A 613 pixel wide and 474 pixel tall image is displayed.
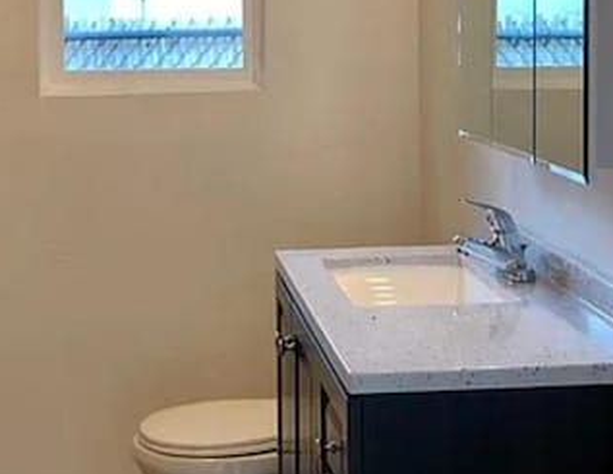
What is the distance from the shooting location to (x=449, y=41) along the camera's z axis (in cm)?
348

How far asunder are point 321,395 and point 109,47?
163 centimetres

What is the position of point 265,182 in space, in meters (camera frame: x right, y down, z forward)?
(-0.10, -0.14, 3.79)

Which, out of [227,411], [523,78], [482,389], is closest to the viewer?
[482,389]

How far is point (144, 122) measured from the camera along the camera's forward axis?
3.72 m

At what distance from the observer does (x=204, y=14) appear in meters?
3.81

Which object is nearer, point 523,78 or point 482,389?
point 482,389

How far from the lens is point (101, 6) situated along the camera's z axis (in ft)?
12.3

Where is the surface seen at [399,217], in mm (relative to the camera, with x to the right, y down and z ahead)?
(241, -50, 3856)

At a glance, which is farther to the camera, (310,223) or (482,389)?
(310,223)

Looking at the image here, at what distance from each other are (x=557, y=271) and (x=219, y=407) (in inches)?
41.7

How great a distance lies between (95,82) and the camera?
12.3 feet

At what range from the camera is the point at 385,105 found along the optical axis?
3818 mm

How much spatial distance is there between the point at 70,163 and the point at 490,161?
1.11 meters

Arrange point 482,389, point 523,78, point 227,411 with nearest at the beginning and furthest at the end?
point 482,389 → point 523,78 → point 227,411

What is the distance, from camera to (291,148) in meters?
3.79

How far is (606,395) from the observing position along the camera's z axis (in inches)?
82.1

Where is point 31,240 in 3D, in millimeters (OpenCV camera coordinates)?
(-687, 9, 3712)

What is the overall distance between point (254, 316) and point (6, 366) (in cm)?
64

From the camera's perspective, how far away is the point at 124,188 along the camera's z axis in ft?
12.3

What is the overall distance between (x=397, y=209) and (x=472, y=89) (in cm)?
88

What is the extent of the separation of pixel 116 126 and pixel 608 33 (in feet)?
5.86
